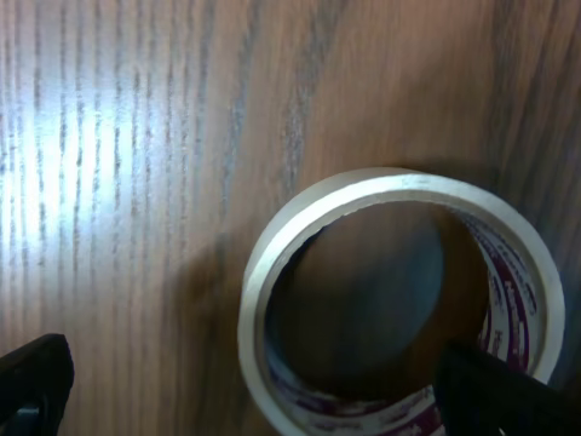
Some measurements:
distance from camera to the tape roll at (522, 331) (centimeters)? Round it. Estimated at 12 centimeters.
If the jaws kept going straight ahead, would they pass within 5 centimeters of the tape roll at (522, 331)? no
